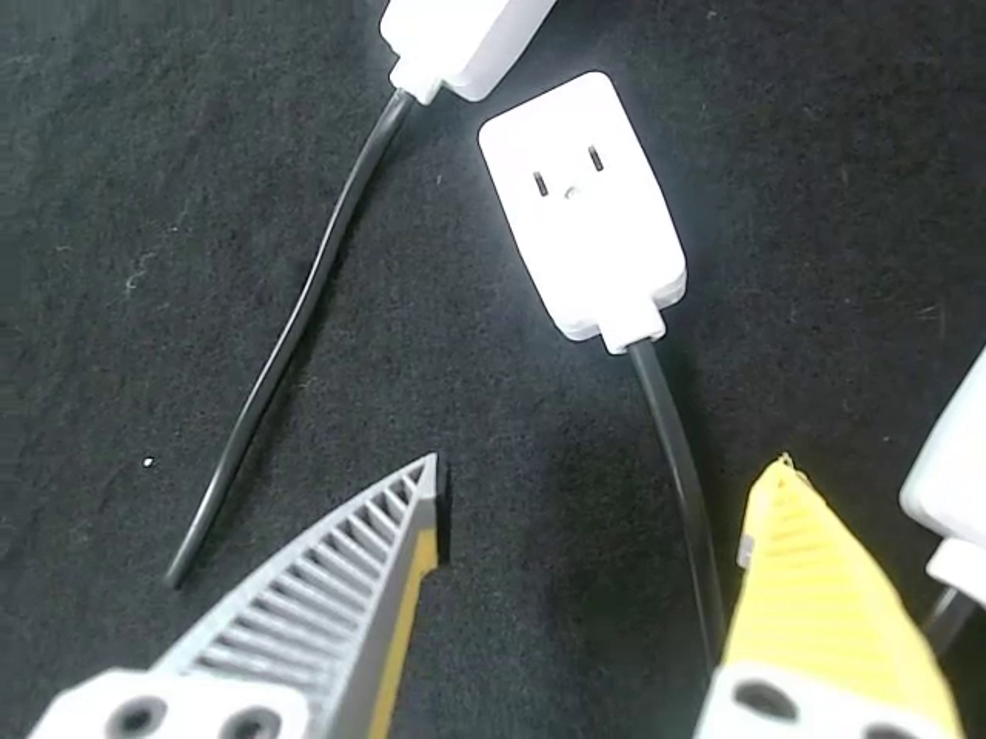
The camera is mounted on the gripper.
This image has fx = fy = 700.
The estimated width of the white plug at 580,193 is 3.0 centimeters.
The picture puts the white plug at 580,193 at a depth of 14.3 centimeters.
